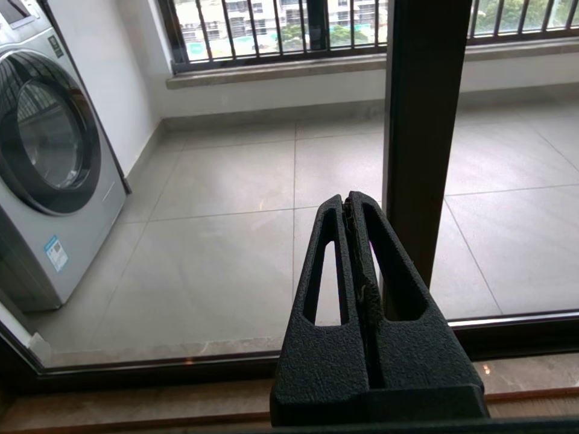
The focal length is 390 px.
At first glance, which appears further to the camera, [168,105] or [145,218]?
[168,105]

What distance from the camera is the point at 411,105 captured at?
548 mm

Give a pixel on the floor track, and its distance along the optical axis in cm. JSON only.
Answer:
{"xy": [531, 337], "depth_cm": 100.0}

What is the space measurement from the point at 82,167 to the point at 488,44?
2.071 meters

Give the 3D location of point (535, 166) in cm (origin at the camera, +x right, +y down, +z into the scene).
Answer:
(107.7, -22.3, 162.3)

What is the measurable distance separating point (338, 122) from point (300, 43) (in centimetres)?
57.2

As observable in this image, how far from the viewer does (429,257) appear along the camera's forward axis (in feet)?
2.369

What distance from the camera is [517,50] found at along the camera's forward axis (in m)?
1.981

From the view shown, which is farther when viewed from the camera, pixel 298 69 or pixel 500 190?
pixel 298 69

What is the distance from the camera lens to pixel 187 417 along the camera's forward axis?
0.964 meters

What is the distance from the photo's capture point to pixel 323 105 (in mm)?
2180

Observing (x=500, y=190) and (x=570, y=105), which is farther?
(x=570, y=105)

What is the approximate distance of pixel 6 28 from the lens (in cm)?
113.7

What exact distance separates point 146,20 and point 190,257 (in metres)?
1.331

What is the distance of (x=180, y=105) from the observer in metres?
2.281

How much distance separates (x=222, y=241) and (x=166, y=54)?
4.121ft

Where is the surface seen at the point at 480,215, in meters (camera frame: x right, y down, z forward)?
(0.736, -0.006, 1.441)

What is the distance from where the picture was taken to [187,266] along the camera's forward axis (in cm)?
141.5
